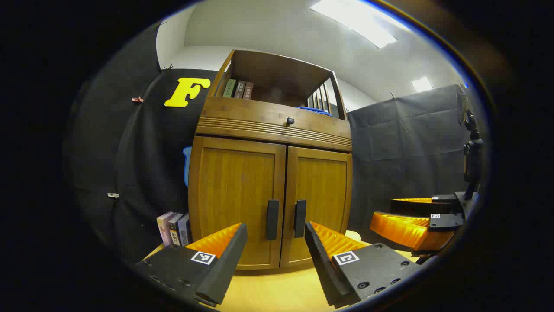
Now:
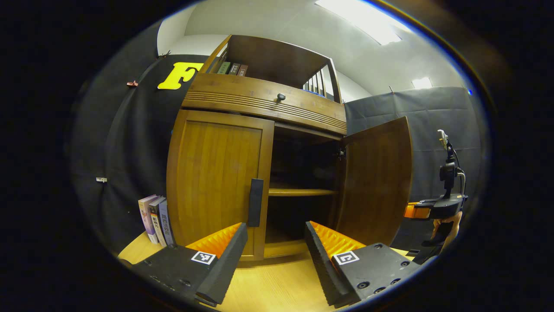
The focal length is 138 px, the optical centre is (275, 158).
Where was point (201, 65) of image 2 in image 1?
[206, 82]
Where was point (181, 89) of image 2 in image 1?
[189, 108]
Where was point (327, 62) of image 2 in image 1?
[329, 75]
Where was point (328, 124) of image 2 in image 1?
[335, 143]
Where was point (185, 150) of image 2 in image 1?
[204, 175]
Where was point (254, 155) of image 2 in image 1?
[269, 178]
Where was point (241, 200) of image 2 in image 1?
[259, 218]
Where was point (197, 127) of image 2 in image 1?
[214, 153]
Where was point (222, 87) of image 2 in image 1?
[233, 113]
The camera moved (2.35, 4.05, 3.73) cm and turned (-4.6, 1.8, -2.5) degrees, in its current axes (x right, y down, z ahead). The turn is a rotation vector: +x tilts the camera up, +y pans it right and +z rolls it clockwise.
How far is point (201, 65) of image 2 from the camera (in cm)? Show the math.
Same point in image 1: (206, 82)
Lens distortion: too large to triangulate
Depth ~ 70.2 cm
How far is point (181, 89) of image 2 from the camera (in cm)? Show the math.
Same point in image 1: (189, 108)
Lens distortion: too large to triangulate
Depth ~ 64.5 cm
